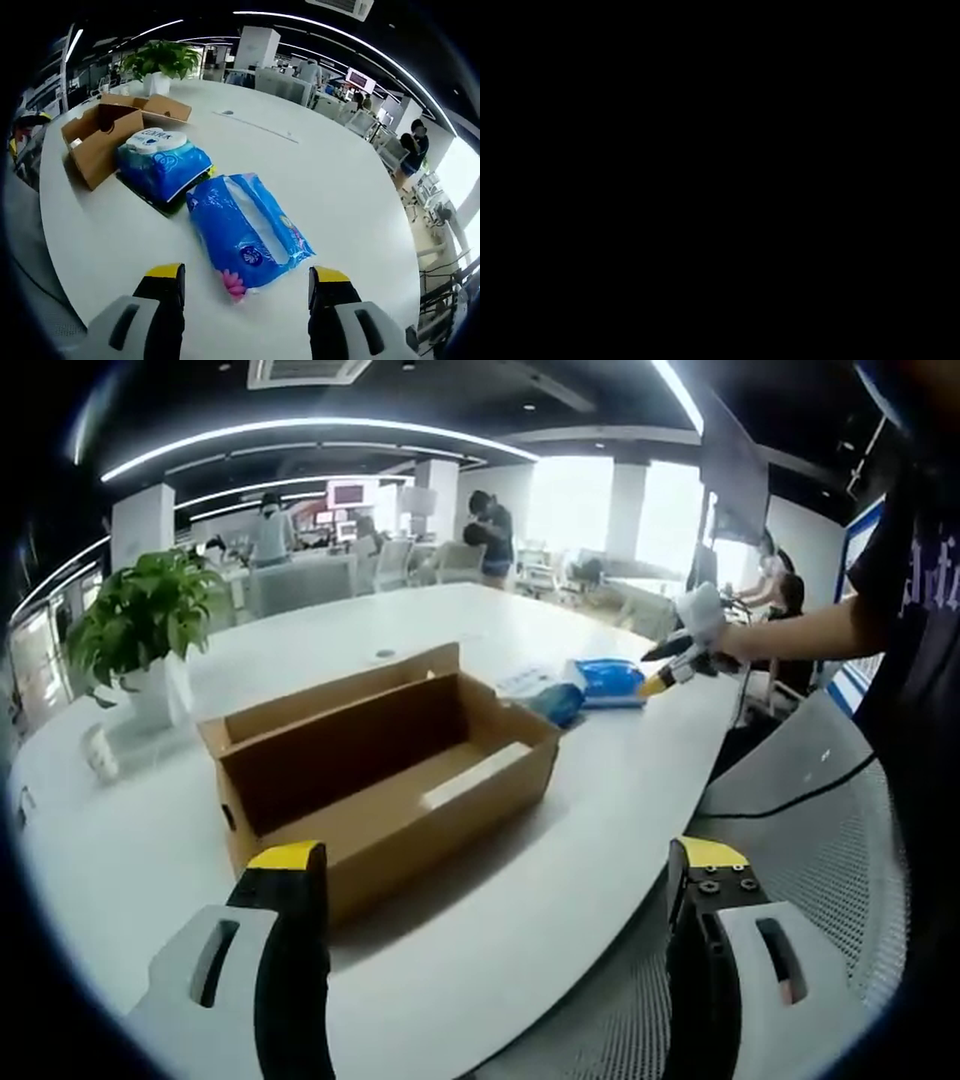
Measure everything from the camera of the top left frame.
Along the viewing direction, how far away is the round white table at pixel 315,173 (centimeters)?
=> 32.5 cm
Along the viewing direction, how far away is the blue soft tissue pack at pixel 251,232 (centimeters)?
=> 13.1 cm
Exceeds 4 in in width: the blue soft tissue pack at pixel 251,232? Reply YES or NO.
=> NO
